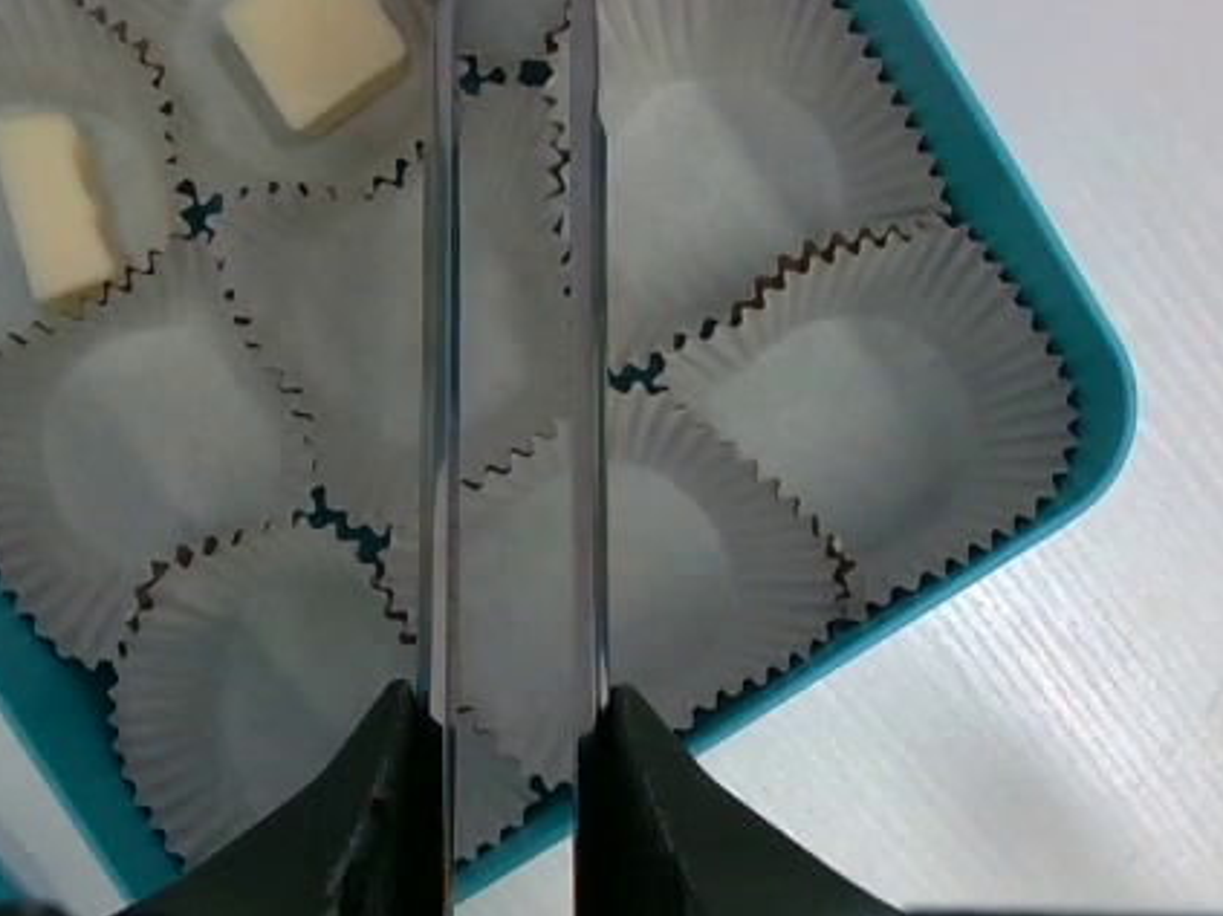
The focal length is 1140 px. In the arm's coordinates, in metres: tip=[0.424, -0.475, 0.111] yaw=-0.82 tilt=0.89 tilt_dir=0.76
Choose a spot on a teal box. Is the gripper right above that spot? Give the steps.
Teal box: pixel (1071, 345)
Spot straight below the gripper: (519, 683)
Error right in the image ≈ 0.093 m
Error up in the image ≈ 0.059 m
Image right, in the arm's axes = (cos(yaw), sin(yaw)) = (cos(-0.82), sin(-0.82)) = (0.682, -0.731)
Image up, in the arm's axes = (-sin(yaw), cos(yaw)) = (0.731, 0.682)
Move = error right × image right + error up × image up = 0.093 × (0.682, -0.731) + 0.059 × (0.731, 0.682) = (0.107, -0.028) m
Target = tip + move = (0.424, -0.475) + (0.107, -0.028) = (0.531, -0.503) m
Distance to move = √(0.107² + (-0.028)²) = 0.111 m
Lined up (within 0.02 m)? 0.111 ≥ 0.02, so no
